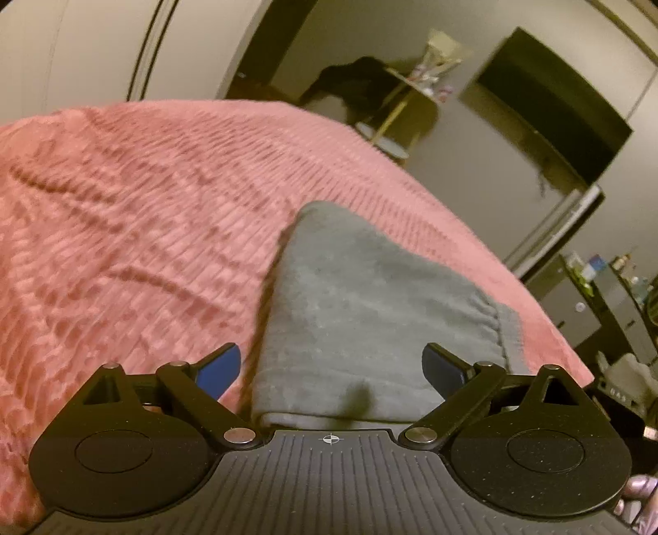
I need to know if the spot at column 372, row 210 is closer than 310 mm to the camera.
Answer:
no
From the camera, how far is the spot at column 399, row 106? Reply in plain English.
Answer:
The camera sees the spot at column 399, row 106 at a depth of 1553 mm.
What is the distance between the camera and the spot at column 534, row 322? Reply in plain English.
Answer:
By my estimate, the spot at column 534, row 322 is 527 mm from the camera.
